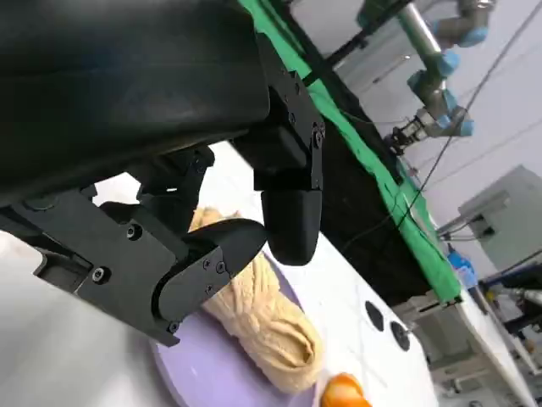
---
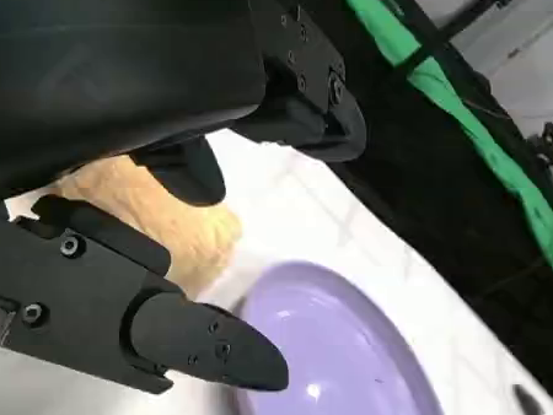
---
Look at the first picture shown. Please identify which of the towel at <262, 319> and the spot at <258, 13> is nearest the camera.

the towel at <262, 319>

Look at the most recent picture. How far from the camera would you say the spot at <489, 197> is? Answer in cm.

86 centimeters

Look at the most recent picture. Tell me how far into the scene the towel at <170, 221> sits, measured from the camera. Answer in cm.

24 centimeters

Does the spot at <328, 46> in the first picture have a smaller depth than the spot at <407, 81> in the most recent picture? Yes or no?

no

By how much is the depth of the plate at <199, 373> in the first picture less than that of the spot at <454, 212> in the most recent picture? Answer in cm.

63 centimeters

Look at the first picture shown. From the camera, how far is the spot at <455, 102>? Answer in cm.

115 centimeters

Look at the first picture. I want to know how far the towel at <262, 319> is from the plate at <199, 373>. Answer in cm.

6 centimeters

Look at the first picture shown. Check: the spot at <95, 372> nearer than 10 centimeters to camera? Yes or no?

no

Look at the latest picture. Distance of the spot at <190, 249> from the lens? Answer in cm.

24 centimeters

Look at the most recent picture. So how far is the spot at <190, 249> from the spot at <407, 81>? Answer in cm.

71 centimeters

